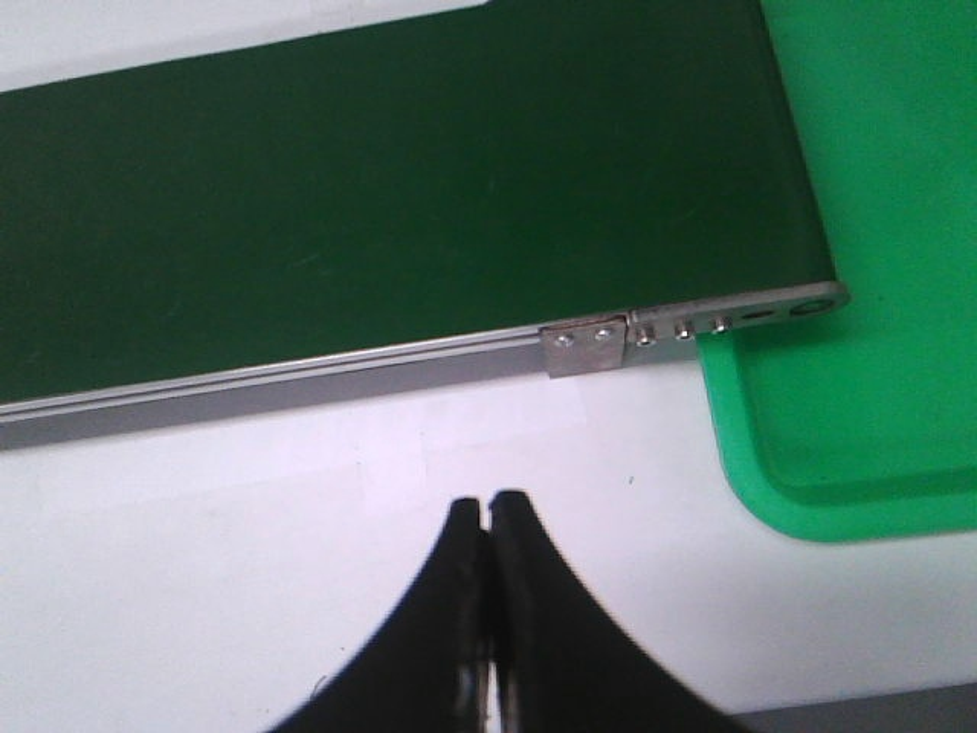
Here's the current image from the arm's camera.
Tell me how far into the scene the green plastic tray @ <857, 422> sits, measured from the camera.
~32.7cm

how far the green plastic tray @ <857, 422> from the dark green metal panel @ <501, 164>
~18.8cm

